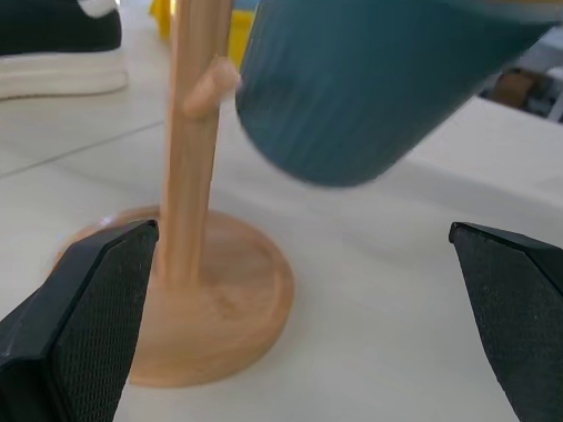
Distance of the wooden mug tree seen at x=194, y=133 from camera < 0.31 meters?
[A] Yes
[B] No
[A] Yes
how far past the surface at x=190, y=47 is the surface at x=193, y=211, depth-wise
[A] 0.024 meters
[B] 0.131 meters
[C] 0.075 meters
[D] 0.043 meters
[D] 0.043 meters
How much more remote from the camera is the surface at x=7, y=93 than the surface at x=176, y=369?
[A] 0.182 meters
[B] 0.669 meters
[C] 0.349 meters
[A] 0.182 meters
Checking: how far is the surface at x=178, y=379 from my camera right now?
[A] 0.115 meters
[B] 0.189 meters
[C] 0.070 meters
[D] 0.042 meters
[B] 0.189 meters
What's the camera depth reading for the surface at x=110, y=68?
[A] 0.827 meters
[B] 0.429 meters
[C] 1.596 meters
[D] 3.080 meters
[B] 0.429 meters
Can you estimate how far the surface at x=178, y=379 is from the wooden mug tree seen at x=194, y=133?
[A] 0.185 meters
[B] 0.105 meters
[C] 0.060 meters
[B] 0.105 meters
